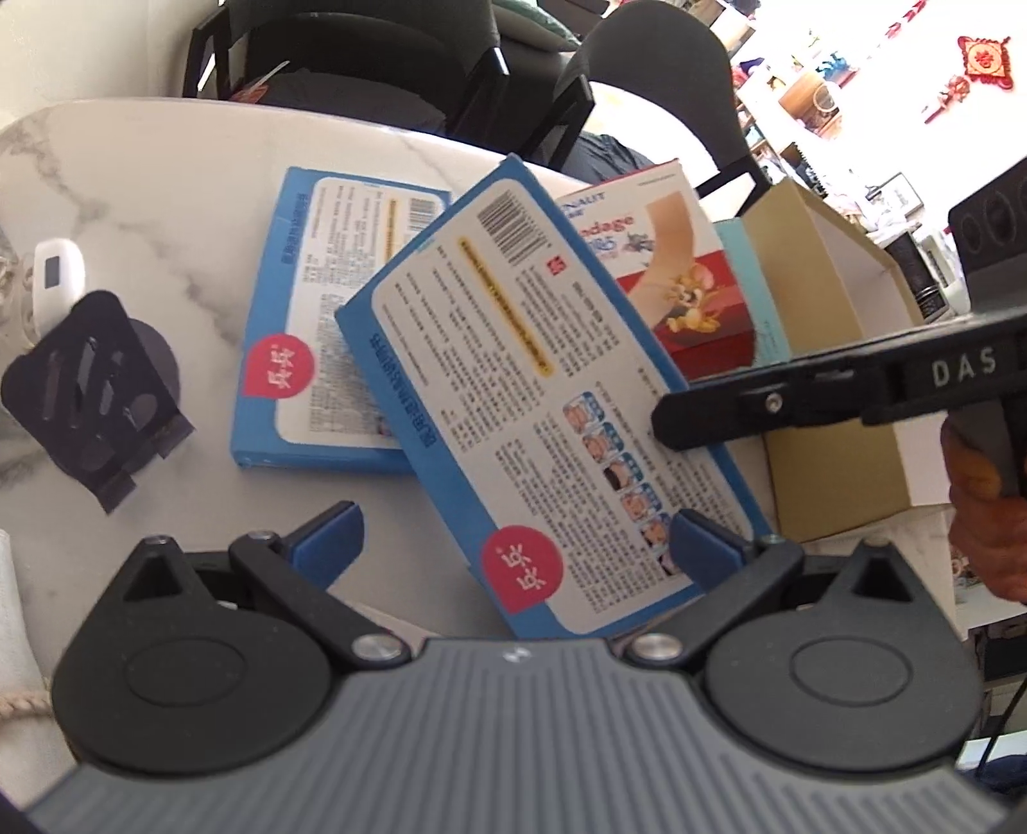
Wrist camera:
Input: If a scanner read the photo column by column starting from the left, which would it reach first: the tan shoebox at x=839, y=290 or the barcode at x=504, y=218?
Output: the barcode
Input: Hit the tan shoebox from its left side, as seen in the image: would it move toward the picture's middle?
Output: no
